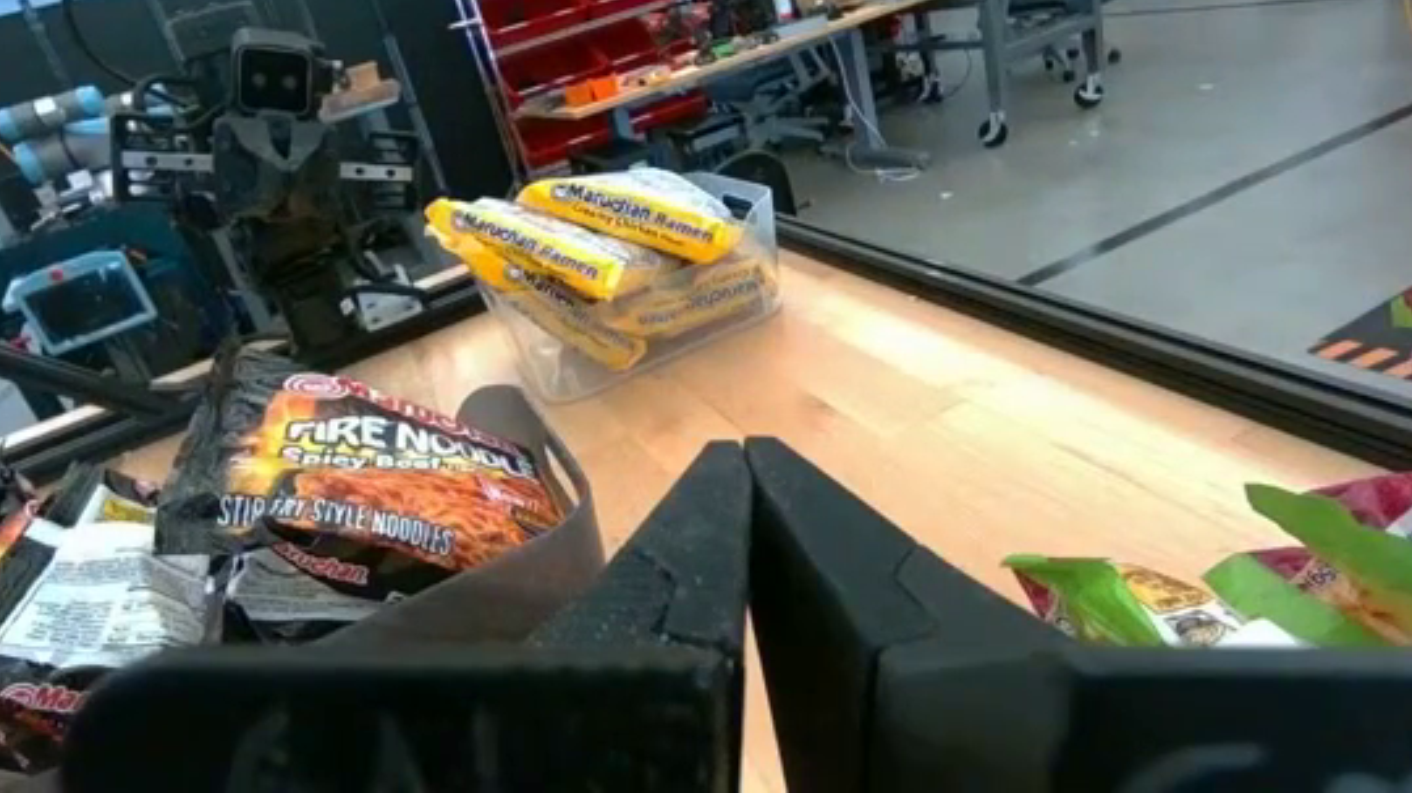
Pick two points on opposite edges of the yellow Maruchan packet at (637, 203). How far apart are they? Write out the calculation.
True span ≈ 12.1 cm
Endpoints: (557, 178), (739, 235)
Span in pixels = √((739 - 557)² + (235 - 178)²) = 191 px
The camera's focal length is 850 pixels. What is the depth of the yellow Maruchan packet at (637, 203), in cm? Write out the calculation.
Distance from the camera = focal length · true span / span in pixels = 850 · 12.1 / 191 = 53.8 cm
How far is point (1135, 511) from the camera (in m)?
0.318
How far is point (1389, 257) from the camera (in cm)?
200.9
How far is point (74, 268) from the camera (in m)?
2.363
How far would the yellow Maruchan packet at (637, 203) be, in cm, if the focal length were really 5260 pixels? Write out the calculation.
Distance from the camera = focal length · true span / span in pixels = 5260 · 12.1 / 191 = 333.2 cm
